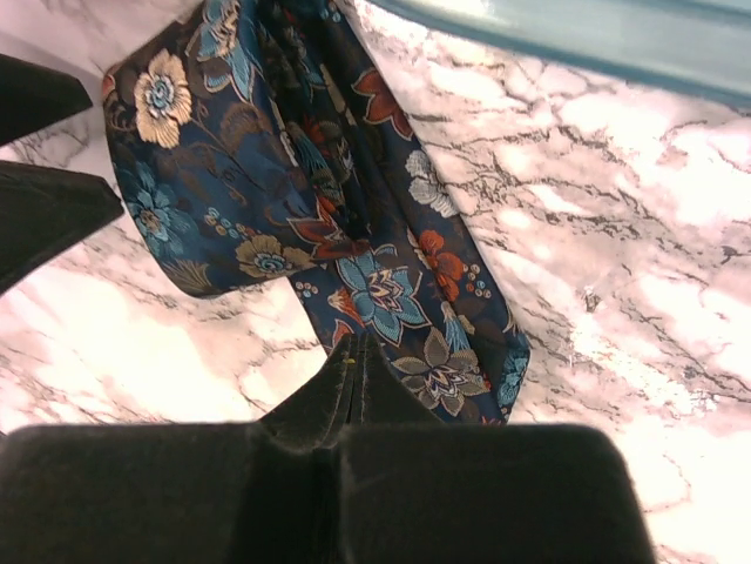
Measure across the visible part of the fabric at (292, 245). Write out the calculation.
Actual size ≈ 9.1 cm
Edge pixels: (198, 297), (433, 168)
Size in the image = sqrt((433 - 198)^2 + (297 - 168)^2) = 268 px
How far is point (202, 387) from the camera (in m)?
0.233
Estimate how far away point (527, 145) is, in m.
0.151
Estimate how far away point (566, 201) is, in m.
0.154
